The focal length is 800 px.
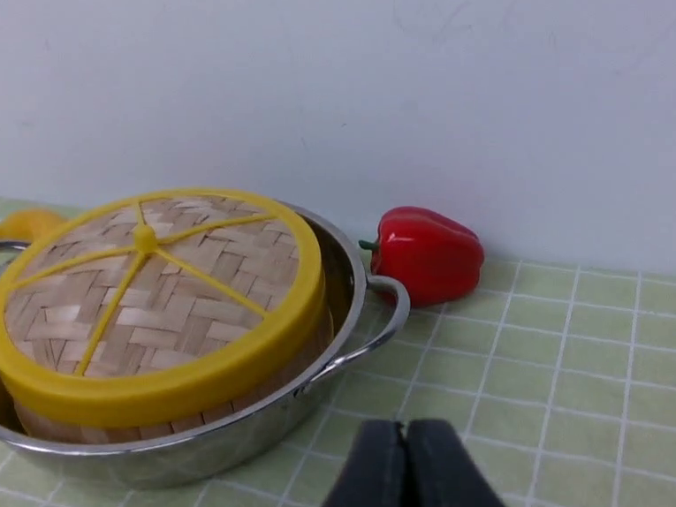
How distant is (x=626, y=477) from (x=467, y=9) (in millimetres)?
335

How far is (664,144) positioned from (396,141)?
206 millimetres

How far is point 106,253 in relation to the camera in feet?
1.82

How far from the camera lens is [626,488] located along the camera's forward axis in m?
0.48

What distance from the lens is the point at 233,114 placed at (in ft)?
2.27

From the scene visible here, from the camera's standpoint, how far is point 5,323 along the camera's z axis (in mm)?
525

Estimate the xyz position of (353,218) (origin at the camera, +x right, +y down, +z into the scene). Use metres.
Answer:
(0.014, -0.031, 0.719)

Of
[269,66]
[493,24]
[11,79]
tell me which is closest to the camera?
[493,24]

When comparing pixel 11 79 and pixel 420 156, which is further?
pixel 11 79

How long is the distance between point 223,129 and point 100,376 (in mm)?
296

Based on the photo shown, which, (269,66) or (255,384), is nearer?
(255,384)

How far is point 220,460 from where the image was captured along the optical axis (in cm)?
48.7

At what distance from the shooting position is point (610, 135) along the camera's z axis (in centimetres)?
59.2

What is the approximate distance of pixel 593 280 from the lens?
65.0 centimetres

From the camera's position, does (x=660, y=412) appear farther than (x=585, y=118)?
No

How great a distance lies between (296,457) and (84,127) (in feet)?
1.31

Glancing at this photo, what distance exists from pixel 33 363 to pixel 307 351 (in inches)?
6.48

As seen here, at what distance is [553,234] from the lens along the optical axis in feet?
2.16

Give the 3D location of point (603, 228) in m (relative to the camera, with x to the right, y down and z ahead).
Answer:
(0.215, -0.020, 0.640)

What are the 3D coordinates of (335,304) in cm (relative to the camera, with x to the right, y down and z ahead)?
(-0.2, 3.6, 56.6)

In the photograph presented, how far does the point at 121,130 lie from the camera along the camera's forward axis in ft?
2.44

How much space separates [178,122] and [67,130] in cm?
12.1

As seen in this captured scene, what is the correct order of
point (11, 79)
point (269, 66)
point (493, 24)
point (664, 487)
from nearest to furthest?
point (664, 487) < point (493, 24) < point (269, 66) < point (11, 79)
